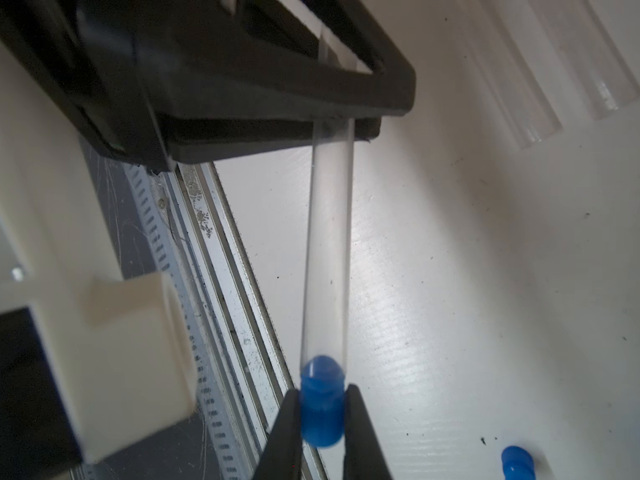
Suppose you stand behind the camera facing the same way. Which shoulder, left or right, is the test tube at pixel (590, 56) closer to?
right

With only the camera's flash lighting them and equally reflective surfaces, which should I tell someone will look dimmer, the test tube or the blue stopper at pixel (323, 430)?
the test tube

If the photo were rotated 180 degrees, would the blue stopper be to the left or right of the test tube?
right

